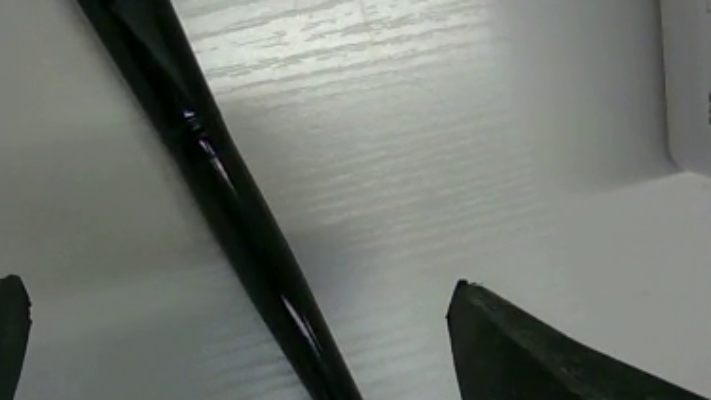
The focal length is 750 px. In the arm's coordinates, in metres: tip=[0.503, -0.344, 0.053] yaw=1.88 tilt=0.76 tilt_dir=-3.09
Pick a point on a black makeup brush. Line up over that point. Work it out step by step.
Black makeup brush: pixel (200, 116)
Going straight down, the gripper lands at: (210, 259)
Gap right in the image ≈ -0.004 m
Gap up in the image ≈ 0.035 m
Image right, in the arm's axes = (cos(yaw), sin(yaw)) = (cos(1.88), sin(1.88)) = (-0.304, 0.953)
Image up, in the arm's axes = (-sin(yaw), cos(yaw)) = (-0.953, -0.304)
Move = gap right · image right + gap up · image up = -0.004 · (-0.304, 0.953) + 0.035 · (-0.953, -0.304) = (-0.032, -0.014) m
Goal = tip + move = (0.503, -0.344) + (-0.032, -0.014) = (0.471, -0.358) m
Length of the move = √((-0.032)² + (-0.014)²) = 0.035 m
Lined up already (within 0.02 m)? 0.035 ≥ 0.02, so no
